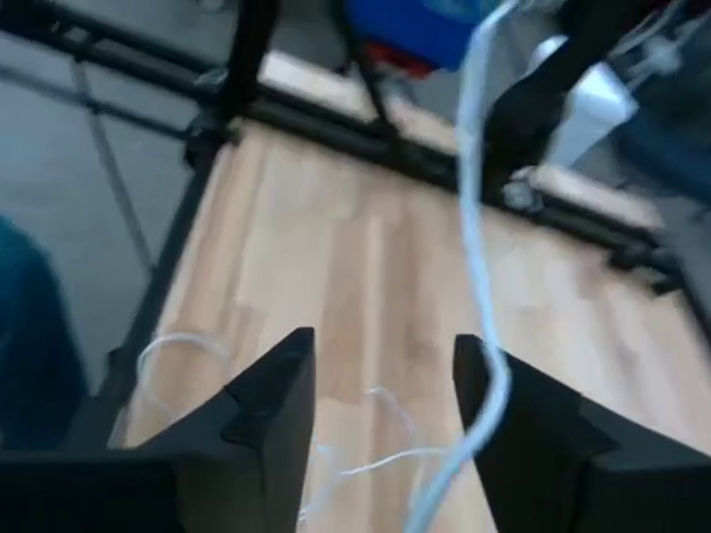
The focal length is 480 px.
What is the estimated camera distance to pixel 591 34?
1.707ft

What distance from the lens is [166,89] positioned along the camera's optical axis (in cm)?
56.6

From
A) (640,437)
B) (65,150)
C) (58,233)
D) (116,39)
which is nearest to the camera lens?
(640,437)

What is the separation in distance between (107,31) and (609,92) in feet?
5.472

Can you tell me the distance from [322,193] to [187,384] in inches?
11.07

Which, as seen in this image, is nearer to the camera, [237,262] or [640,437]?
[640,437]

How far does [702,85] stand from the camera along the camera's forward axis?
6.774ft

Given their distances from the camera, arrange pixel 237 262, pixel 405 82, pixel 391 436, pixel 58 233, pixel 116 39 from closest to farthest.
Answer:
pixel 391 436 → pixel 237 262 → pixel 116 39 → pixel 58 233 → pixel 405 82

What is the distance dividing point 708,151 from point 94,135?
241.9 centimetres

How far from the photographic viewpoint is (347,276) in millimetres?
502

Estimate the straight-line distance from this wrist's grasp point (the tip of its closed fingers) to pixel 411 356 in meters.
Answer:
0.371

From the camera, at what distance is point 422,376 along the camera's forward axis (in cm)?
46.2

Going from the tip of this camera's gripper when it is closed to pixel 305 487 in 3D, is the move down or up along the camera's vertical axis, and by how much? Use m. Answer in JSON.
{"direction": "down", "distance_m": 0.147}

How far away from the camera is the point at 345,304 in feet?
1.571

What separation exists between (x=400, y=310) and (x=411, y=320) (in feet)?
0.050

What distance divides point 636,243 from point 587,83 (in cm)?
114.3

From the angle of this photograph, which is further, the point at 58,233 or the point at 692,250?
the point at 692,250

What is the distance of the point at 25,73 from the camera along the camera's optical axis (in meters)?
1.489

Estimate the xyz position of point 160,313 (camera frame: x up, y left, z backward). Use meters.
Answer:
(-0.039, 0.162, -0.394)

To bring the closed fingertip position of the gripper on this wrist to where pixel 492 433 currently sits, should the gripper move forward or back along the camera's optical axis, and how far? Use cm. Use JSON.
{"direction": "back", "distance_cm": 2.4}

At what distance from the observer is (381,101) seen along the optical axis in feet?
1.892

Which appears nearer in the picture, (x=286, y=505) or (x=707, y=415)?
(x=286, y=505)

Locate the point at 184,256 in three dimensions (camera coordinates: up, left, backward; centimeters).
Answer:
(0.9, 15.7, -43.6)

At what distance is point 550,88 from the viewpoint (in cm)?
56.2

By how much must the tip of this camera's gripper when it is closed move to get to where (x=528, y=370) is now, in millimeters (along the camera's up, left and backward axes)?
(1, -23, 24)

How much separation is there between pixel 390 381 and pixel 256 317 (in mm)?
136

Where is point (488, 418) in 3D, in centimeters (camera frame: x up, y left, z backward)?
(-2.7, -2.4, -8.6)
